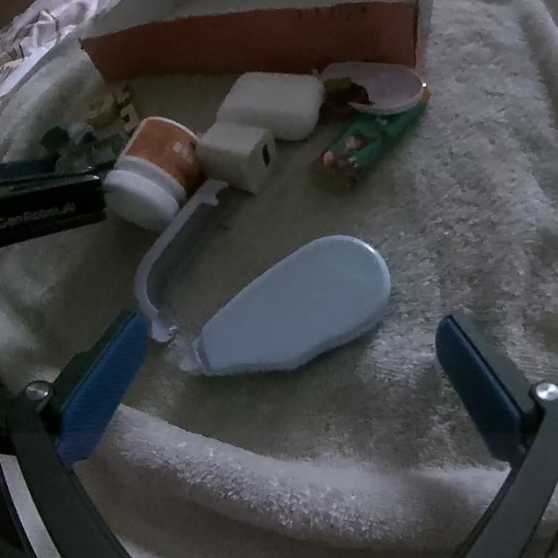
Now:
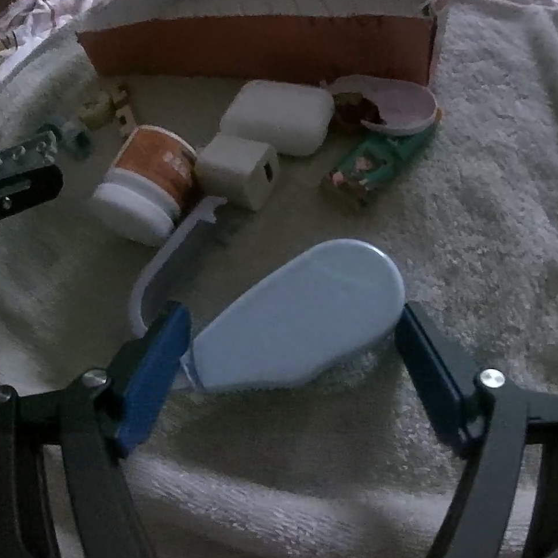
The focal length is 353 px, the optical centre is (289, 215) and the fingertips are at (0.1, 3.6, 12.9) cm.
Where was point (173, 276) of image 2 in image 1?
[178, 256]
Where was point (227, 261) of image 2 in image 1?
[227, 243]
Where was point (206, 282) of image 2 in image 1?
[208, 265]
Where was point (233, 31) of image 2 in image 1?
[226, 27]
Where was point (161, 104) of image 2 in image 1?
[162, 101]
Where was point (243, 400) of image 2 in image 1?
[247, 377]
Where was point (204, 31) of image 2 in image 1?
[200, 30]
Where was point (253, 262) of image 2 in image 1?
[252, 243]
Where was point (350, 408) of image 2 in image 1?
[345, 379]
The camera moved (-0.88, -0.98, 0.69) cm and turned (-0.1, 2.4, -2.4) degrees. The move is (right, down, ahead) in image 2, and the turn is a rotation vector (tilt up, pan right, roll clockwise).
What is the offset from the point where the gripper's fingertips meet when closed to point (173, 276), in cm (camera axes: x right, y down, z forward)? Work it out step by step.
Match in image 1: (178, 256)
Lens distortion: small
Without the rotation = (178, 256) rotated by (0.1, -2.4, 2.4) degrees = (160, 251)
Disparity in y = 251 - 276 = -25 px
Pixels from centre = 251 - 215 = 36 px
Depth = (focal length × move down - pixels from centre × move ahead) / disparity = (353 × (-0.98) - 36 × 0.69) / (-25) = (-345.94 - 24.84) / (-25) = -370.78 / (-25) = 14.8 cm
Right of the camera ≈ -5.1 cm
Down from the camera ≈ 2.7 cm
From the fingertips = (right, down, depth) - fingertips = (-5.1, 2.7, 14.8) - (0.1, 3.6, 12.9) = (-5.2, -0.9, 1.9) cm
Between the fingers? no
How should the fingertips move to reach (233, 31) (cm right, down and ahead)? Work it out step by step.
Match in image 1: (226, 27)
Lens distortion: large, but it mostly cancels out here
Without the rotation = (226, 27) rotated by (0.1, -2.4, 2.4) degrees = (219, 22)
Disparity in x = 219 - 233 = -14 px
Pixels from centre = 219 - 289 = -70 px
Depth = (focal length × move right - pixels from centre × move ahead) / disparity = (353 × (-0.88) - (-70) × 0.69) / (-14) = (-310.64 - (-48.3)) / (-14) = -262.34 / (-14) = 18.7 cm
Right of the camera ≈ -3.3 cm
Down from the camera ≈ -10.8 cm
From the fingertips = (right, down, depth) - fingertips = (-3.3, -10.8, 18.7) - (0.1, 3.6, 12.9) = (-3.4, -14.4, 5.8) cm
Between the fingers? no
